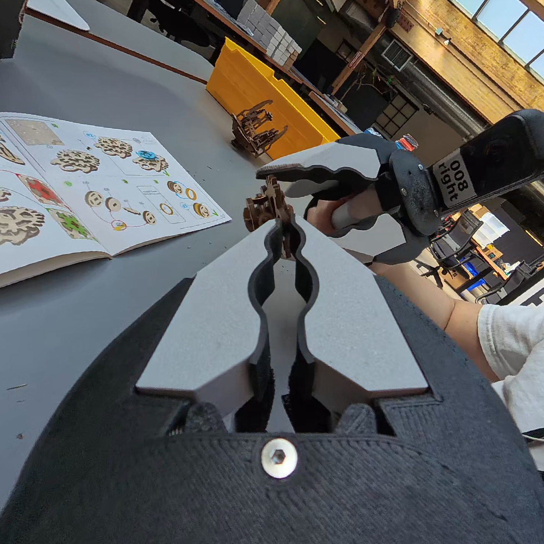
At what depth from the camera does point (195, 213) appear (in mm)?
308

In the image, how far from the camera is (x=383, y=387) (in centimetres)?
6.6

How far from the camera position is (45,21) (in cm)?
36.4

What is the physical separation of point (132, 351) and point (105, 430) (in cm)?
1.8

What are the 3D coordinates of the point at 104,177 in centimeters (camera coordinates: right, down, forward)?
(-13.7, -8.0, 25.3)

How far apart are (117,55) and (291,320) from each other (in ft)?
1.507

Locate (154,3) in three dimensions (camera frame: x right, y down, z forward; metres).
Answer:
(-0.944, -2.188, 2.337)

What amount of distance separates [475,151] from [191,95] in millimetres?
494

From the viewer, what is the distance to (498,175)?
7.59 inches

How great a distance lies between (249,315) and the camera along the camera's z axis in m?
0.084

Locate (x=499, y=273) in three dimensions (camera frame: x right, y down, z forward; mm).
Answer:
(2913, 8, 3721)

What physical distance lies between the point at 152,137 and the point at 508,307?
0.482 m

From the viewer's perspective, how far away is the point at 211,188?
14.26 inches

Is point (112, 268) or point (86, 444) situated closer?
point (86, 444)

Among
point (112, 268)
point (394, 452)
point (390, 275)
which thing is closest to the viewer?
point (394, 452)

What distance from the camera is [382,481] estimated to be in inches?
1.95

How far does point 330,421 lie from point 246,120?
437mm

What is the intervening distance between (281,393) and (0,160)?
0.778 ft

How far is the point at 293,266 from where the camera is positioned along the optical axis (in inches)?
14.56

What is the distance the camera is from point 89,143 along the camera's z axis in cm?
27.1

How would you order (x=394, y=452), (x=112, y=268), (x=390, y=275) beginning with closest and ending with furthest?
(x=394, y=452) < (x=112, y=268) < (x=390, y=275)
